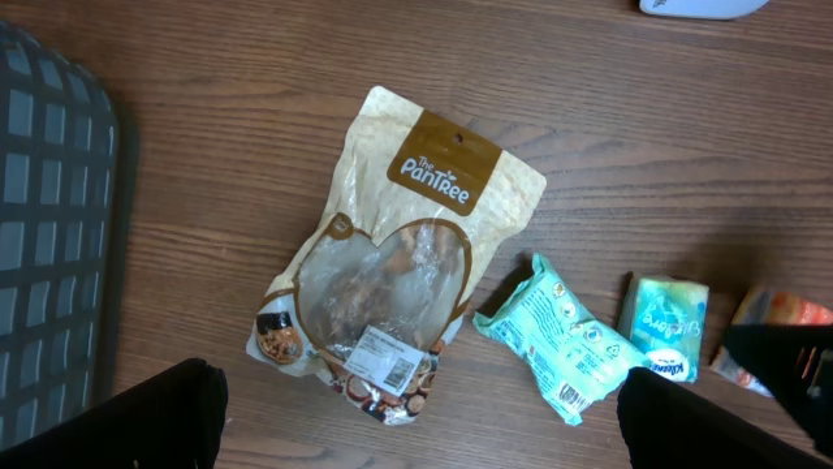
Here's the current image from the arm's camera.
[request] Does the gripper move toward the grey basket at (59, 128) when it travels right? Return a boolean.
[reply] False
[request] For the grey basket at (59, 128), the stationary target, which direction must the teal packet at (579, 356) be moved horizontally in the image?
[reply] Left
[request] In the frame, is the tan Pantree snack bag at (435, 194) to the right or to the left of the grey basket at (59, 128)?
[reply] Right
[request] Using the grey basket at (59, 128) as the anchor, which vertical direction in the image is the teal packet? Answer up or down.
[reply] Down
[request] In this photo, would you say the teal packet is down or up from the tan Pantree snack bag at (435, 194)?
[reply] Down
